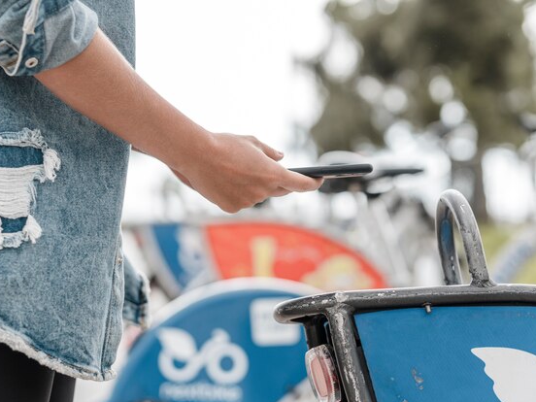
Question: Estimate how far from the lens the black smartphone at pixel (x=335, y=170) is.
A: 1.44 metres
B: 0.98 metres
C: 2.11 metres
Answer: A

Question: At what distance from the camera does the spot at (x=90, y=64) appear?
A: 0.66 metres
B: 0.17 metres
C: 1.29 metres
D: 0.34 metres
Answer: C

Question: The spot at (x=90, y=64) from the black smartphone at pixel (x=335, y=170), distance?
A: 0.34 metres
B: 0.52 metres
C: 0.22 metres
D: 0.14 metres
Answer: A

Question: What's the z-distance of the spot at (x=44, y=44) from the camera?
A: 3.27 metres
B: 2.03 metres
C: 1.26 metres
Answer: C

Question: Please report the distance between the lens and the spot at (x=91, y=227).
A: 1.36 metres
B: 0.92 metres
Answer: A

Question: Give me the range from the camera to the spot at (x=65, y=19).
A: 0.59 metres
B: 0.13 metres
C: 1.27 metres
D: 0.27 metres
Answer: C

